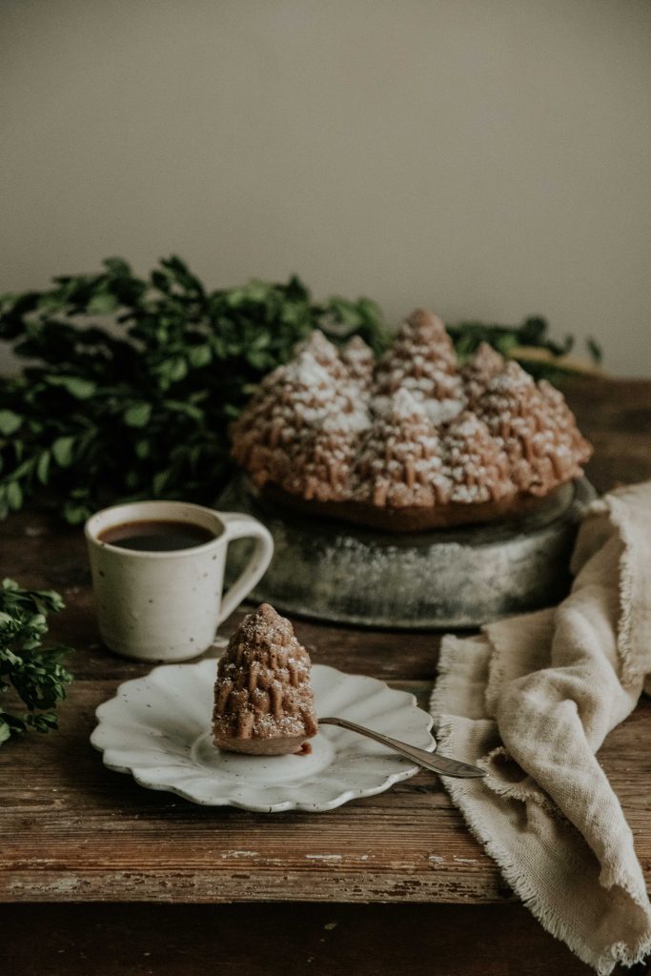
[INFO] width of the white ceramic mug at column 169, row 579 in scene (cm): 10.4
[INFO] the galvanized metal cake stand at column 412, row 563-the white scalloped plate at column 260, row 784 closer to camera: white scalloped plate
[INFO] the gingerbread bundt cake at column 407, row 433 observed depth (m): 1.085
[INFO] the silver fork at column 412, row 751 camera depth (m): 0.913
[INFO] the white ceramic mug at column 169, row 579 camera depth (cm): 102.9
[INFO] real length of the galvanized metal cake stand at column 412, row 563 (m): 0.227
